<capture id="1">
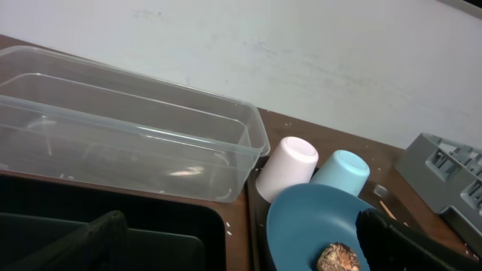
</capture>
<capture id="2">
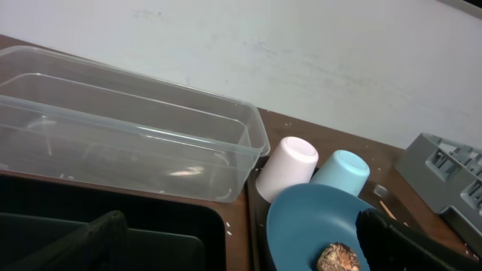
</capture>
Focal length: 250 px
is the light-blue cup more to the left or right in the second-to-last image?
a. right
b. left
a
